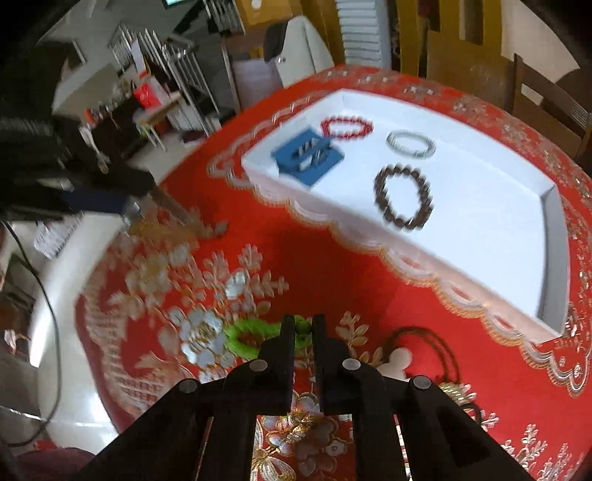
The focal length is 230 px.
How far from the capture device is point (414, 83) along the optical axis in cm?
33.2

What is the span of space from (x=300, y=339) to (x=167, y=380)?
0.132 m

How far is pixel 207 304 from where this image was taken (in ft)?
0.599

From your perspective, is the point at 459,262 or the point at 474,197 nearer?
the point at 459,262

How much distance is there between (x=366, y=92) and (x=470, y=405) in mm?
466

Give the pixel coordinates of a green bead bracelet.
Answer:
(248, 337)

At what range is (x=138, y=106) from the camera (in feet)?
5.948

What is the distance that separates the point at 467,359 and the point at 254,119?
42.5 cm

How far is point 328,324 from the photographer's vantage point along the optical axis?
15.7 centimetres

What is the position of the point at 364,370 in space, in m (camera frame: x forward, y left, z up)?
(0.073, -0.024, -0.039)

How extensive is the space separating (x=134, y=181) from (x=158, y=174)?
228.7cm

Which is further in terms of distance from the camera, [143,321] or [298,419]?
[143,321]

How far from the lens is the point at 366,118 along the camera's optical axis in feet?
0.873

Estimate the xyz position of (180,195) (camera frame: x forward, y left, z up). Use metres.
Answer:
(0.266, 0.158, 0.089)

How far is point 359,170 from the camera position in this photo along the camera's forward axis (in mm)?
217

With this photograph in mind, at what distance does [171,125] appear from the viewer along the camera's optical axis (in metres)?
2.288

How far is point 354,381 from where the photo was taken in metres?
0.070

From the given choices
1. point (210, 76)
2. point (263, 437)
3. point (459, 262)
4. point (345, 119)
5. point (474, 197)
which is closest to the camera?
point (263, 437)
